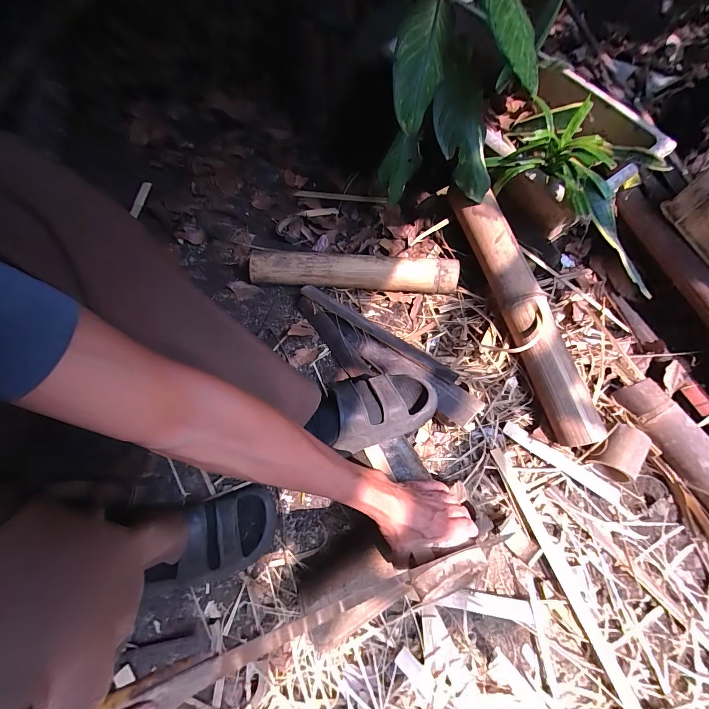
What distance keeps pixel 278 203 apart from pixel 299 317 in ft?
1.348

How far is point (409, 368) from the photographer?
61.1cm

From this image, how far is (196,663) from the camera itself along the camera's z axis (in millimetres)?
279

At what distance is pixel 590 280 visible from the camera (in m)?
0.784

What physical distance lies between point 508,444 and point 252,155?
41.45 inches

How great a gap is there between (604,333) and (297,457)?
71.3 cm

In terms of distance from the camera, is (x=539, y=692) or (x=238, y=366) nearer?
(x=238, y=366)

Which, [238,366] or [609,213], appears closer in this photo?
[238,366]

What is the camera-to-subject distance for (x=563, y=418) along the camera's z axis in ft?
1.899

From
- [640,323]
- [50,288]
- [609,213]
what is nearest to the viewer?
[50,288]

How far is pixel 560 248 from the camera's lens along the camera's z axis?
0.812 metres

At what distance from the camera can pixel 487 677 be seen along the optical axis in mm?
466

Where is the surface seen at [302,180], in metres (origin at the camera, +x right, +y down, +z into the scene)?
(-0.146, -0.487, 0.953)

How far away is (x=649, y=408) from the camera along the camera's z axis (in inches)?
23.40

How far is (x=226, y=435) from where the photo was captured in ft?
0.951

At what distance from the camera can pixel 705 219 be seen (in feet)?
2.032

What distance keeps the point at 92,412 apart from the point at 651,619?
0.751m

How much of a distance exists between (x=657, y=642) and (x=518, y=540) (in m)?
0.218

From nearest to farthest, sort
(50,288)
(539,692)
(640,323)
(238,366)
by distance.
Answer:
(50,288) → (238,366) → (539,692) → (640,323)

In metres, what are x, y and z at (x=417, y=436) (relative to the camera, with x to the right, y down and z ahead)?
(0.113, 0.146, 0.611)

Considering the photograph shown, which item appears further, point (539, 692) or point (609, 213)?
point (609, 213)

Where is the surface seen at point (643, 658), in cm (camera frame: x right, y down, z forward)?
(40.2, 42.3, 47.6)

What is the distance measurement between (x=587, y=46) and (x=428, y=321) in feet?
3.094
